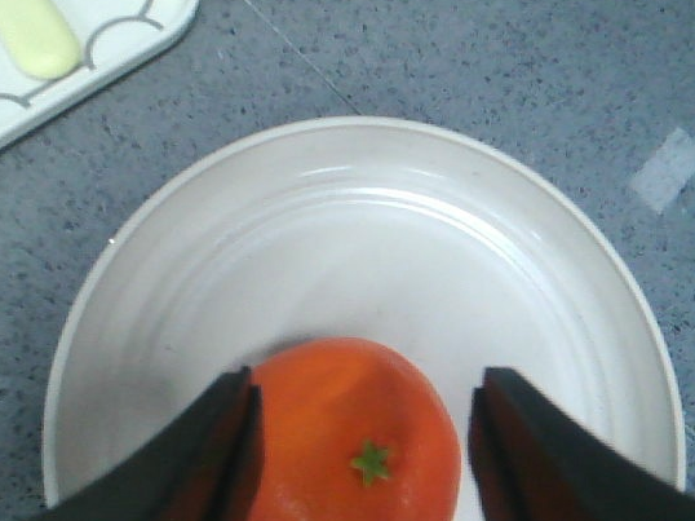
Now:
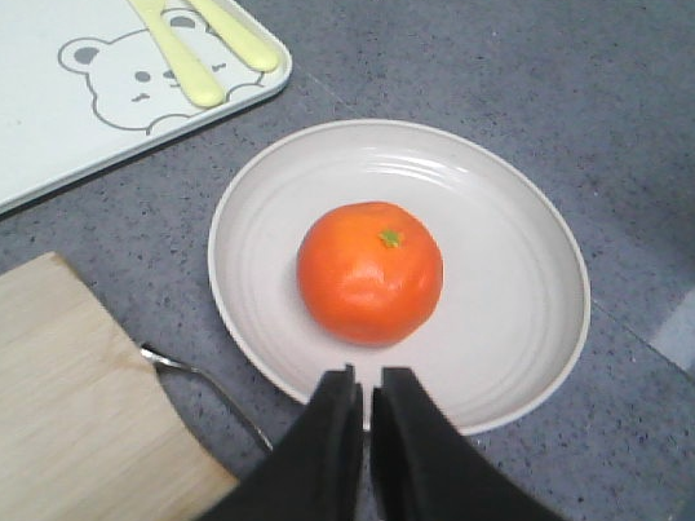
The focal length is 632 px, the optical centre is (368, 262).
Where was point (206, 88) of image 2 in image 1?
[45, 45]
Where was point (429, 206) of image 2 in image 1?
[432, 255]
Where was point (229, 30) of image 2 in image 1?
out of view
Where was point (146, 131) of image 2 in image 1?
out of view
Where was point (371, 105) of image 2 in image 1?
[341, 52]
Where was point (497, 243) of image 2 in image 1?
[537, 324]
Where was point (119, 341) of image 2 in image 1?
out of view
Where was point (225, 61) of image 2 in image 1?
out of view
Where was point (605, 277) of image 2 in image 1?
[688, 366]
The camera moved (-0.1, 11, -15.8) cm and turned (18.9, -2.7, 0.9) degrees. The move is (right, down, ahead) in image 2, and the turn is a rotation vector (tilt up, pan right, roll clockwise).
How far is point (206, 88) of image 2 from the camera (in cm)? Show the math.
Match in image 1: (45, 45)
Lens distortion: small
With the camera's turn undone = (45, 45) rotated by (-18.9, 2.7, -0.9) degrees = (96, 268)
Parallax in y = 268 - 88 = 180 px
Pixels from centre = 268 - 262 = 6 px
Depth = (focal length * move down - pixels from centre * move ahead) / parallax = (632 * 11 - 6 * (-15.8)) / 180 = (6952 - (-94.8)) / 180 = 7046.8 / 180 = 39.1 cm
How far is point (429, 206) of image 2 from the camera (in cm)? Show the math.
Match in image 1: (432, 255)
Lens distortion: small
With the camera's turn undone = (432, 255) rotated by (-18.9, 2.7, -0.9) degrees = (468, 470)
Parallax in y = 470 - 206 = 264 px
Pixels from centre = 470 - 262 = 208 px
Depth = (focal length * move down - pixels from centre * move ahead) / parallax = (632 * 11 - 208 * (-15.8)) / 264 = (6952 - (-3286.4)) / 264 = 10238.4 / 264 = 38.8 cm
